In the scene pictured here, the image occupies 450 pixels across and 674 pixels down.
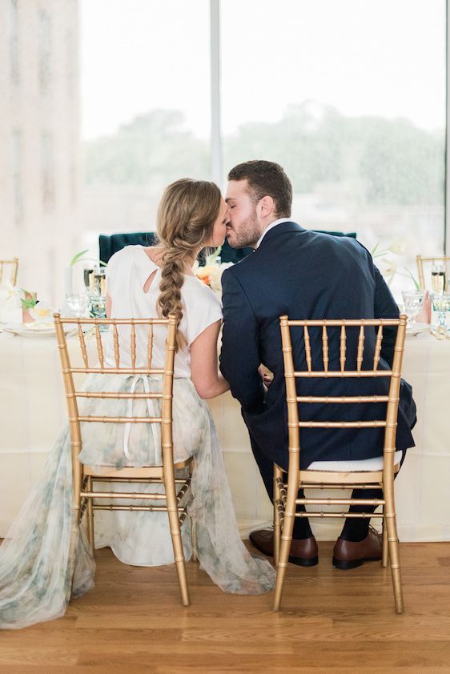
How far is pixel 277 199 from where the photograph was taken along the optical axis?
7.78ft

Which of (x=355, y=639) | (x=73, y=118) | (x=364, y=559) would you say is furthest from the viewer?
(x=73, y=118)

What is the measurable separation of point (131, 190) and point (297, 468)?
3556mm

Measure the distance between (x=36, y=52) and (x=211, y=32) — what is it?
1.16 meters

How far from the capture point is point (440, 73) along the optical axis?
5.08m

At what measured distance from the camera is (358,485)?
88.9 inches

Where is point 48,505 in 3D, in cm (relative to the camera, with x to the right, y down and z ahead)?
(-54, 52, 236)

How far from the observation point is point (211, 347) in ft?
7.52

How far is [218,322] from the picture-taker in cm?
225

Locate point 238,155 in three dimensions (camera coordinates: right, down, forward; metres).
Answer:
(0.09, -1.22, 5.18)

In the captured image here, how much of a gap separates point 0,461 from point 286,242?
129 centimetres

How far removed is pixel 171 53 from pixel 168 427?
143 inches

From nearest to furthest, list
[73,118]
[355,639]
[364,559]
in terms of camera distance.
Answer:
[355,639]
[364,559]
[73,118]

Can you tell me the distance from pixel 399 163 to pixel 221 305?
333cm

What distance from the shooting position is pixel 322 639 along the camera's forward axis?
6.86 feet

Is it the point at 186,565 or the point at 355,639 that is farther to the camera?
the point at 186,565

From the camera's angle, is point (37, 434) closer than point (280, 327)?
No

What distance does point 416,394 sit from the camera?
8.61ft

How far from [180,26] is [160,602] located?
397 cm

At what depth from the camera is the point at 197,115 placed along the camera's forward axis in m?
5.15

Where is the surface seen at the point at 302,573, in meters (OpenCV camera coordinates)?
(0.25, 0.77, 2.49)

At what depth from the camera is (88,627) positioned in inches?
84.9
